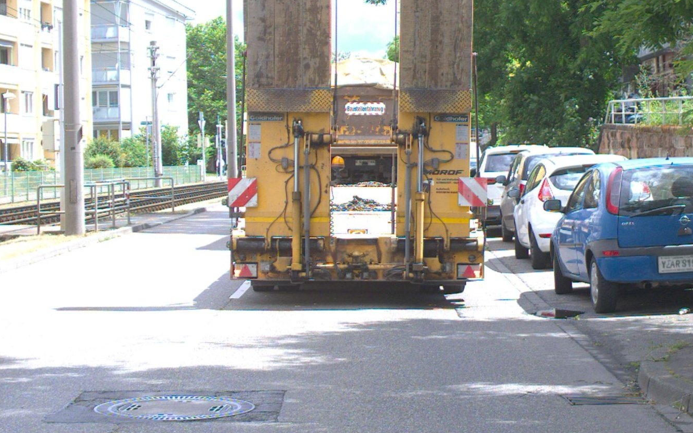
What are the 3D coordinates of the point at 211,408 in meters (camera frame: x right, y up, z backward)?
(-0.81, -1.15, -10.71)

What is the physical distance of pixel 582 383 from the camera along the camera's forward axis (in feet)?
39.0

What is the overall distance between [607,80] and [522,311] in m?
23.6

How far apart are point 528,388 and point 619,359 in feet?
6.18

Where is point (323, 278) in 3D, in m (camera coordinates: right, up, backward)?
(-0.22, -0.60, -17.35)

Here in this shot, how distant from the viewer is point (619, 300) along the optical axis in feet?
54.5

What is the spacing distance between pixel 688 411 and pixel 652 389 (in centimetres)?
116

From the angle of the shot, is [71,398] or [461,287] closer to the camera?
[71,398]

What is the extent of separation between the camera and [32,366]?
42.0 feet

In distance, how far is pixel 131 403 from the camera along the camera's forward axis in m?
11.2

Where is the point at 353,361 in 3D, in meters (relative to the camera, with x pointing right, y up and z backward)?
(0.05, -1.07, -13.32)

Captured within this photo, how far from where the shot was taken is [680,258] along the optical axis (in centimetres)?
1627

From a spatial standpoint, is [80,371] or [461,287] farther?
[461,287]

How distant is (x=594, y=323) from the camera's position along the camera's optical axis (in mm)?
16327

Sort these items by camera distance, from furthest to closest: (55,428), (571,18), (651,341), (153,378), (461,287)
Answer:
(571,18) > (461,287) > (651,341) > (153,378) > (55,428)

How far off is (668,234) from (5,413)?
7.67 meters

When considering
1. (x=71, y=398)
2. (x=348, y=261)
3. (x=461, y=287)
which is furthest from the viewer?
(x=461, y=287)

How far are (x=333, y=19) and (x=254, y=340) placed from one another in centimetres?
388

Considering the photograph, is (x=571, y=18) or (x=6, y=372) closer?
(x=6, y=372)

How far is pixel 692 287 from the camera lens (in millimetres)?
16594

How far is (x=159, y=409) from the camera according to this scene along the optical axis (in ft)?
35.3

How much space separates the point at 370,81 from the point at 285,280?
37.0ft

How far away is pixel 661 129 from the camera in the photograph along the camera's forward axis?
96.2 feet
